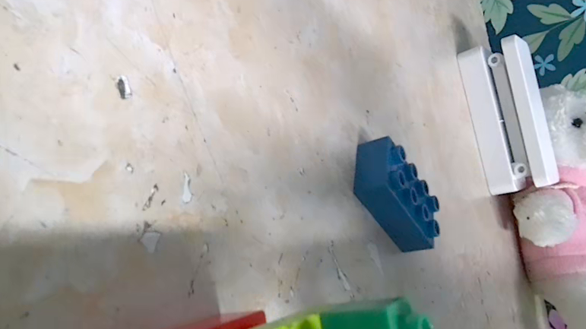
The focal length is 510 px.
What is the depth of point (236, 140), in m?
0.189
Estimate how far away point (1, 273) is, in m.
0.114
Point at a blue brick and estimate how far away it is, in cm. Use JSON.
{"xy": [391, 191], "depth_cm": 24.7}
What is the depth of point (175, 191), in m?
0.160
